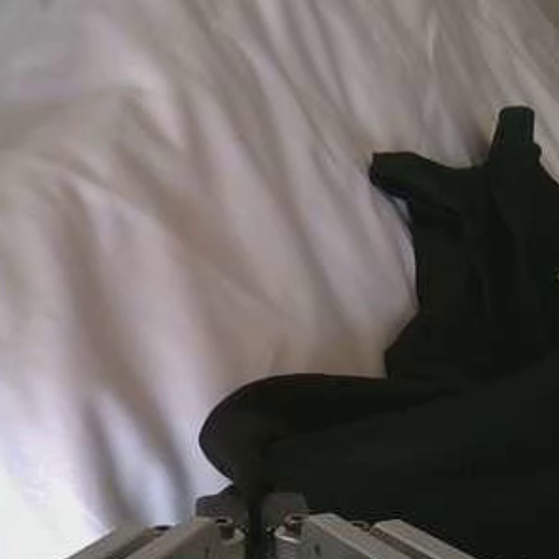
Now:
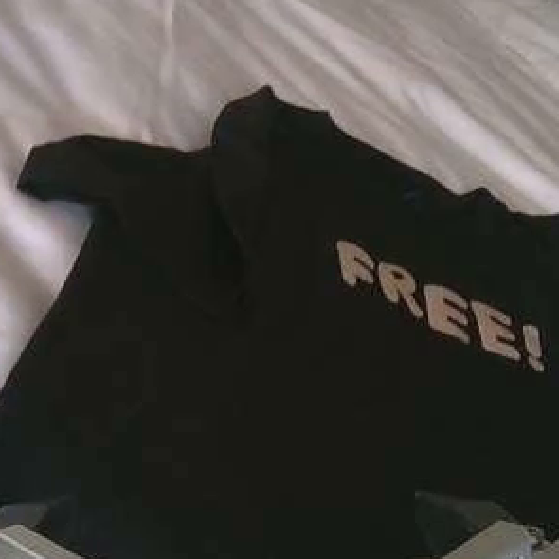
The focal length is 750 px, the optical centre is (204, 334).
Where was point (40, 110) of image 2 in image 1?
[332, 110]
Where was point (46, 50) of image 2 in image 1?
[335, 41]
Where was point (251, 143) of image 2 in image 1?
[513, 213]
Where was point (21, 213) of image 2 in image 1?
[321, 206]
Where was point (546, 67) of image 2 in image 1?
out of view
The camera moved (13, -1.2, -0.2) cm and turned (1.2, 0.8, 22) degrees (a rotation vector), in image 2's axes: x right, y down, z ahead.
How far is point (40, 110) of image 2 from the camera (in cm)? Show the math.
Same point in image 1: (332, 110)
Lens distortion: small
With the camera's turn undone = (332, 110) rotated by (-1.2, -0.8, -22) degrees = (231, 98)
Disparity in x = 231 - 40 = 191 px
Pixels from centre = 231 - 204 = 27 px
Depth = (focal length · move right - pixels from centre · move ahead) / disparity = (750 · 13 - 27 · (-0.2)) / 191 = (9750 - (-5.4)) / 191 = 9755.4 / 191 = 51.1 cm
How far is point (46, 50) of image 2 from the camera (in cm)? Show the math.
Same point in image 1: (335, 41)
Lens distortion: small
With the camera's turn undone = (335, 41) rotated by (-1.2, -0.8, -22) degrees = (208, 34)
Disparity in x = 208 - 46 = 162 px
Pixels from centre = 208 - 204 = 4 px
Depth = (focal length · move right - pixels from centre · move ahead) / disparity = (750 · 13 - 4 · (-0.2)) / 162 = (9750 - (-0.8)) / 162 = 9750.8 / 162 = 60.2 cm
